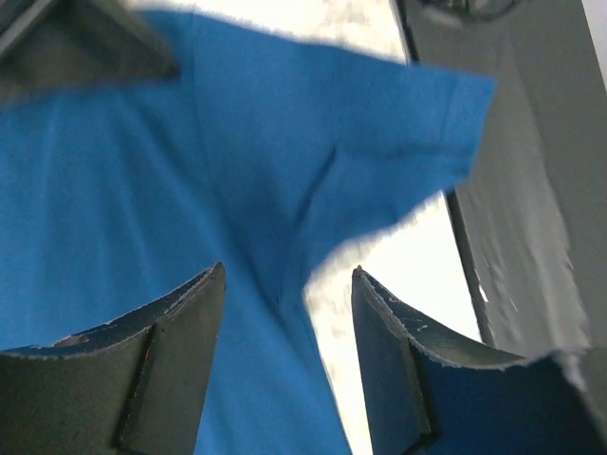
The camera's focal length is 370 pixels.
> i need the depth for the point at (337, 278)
About 24.9 cm from the camera.
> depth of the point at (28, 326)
That's 24.4 cm.
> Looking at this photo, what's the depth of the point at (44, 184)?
Roughly 24.1 cm.
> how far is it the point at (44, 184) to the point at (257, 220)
14.2 cm or so.
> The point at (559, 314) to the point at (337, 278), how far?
Close to 15.0 cm.
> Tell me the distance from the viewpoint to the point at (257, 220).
The point at (257, 220) sits about 24.5 cm away.
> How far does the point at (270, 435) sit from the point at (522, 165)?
About 24.7 cm apart.
